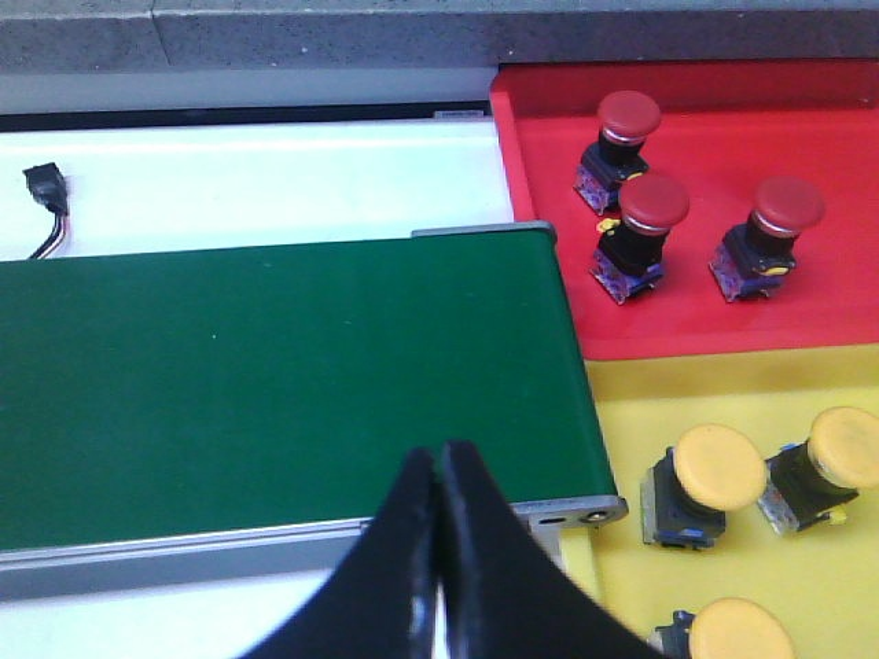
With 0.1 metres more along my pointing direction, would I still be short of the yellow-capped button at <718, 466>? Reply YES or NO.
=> YES
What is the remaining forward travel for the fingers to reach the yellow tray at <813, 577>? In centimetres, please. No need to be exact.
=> About 17 centimetres
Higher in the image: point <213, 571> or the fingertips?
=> The fingertips
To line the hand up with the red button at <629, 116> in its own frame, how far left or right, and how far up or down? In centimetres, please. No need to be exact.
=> 11 centimetres right, then 4 centimetres up
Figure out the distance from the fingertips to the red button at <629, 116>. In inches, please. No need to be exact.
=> About 14 inches
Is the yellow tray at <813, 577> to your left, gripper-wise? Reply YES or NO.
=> NO
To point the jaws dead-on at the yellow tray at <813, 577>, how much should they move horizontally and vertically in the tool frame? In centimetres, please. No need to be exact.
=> 18 centimetres right, then 17 centimetres down
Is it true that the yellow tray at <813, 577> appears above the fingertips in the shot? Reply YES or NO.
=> NO
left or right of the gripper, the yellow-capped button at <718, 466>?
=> Right
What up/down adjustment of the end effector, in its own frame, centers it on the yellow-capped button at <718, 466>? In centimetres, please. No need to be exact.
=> 9 centimetres down
